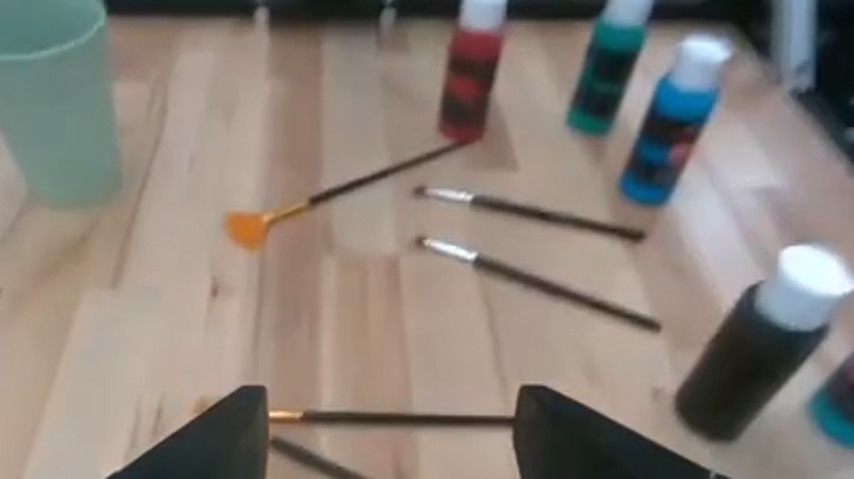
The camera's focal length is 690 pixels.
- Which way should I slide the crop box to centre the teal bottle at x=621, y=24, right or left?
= right
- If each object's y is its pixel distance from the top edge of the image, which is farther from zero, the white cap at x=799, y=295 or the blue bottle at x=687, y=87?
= the white cap
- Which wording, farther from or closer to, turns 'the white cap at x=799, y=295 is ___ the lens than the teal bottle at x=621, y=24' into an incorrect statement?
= farther from
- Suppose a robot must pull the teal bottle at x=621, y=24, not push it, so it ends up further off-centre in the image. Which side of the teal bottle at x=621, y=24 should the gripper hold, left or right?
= right
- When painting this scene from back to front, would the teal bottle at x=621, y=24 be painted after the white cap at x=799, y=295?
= no
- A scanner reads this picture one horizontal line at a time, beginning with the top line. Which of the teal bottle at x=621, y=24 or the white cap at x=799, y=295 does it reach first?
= the teal bottle
